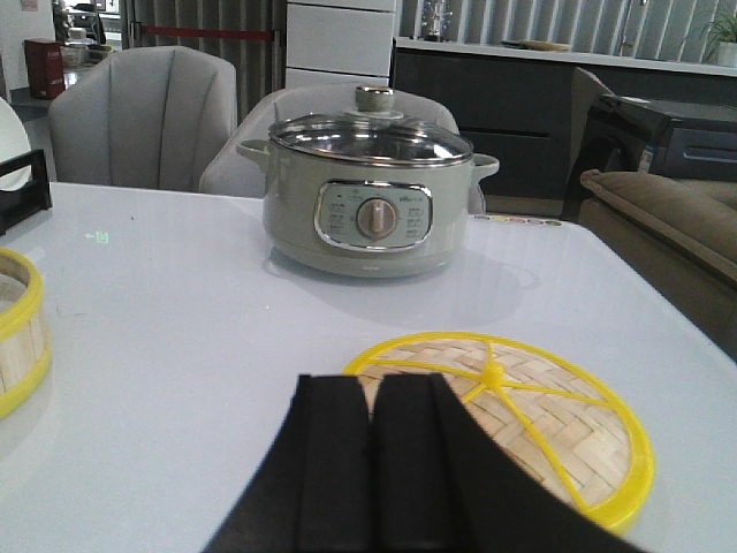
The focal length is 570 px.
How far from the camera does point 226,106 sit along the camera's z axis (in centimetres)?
140.8

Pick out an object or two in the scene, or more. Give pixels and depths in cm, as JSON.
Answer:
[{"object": "woven lid", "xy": [518, 416], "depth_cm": 37.1}]

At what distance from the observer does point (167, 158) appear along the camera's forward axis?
1.500 meters

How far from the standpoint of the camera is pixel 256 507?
7.7 centimetres

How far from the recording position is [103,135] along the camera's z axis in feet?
4.890

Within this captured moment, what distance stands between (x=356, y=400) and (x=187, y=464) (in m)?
0.291

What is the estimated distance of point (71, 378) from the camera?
42.8cm

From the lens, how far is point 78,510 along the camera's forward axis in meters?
0.319

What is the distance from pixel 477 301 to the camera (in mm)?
609

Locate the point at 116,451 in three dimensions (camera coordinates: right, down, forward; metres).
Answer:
(-0.158, 0.120, 0.364)

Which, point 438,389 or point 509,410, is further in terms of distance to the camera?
point 509,410

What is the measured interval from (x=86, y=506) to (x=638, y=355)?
466 mm

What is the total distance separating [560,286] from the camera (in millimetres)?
668

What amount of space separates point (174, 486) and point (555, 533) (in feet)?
1.054

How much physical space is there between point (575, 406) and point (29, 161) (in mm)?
682

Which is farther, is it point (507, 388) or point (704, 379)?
point (704, 379)

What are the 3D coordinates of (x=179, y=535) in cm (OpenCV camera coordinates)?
(-10.1, 14.7, 31.0)

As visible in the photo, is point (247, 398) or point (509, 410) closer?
point (509, 410)
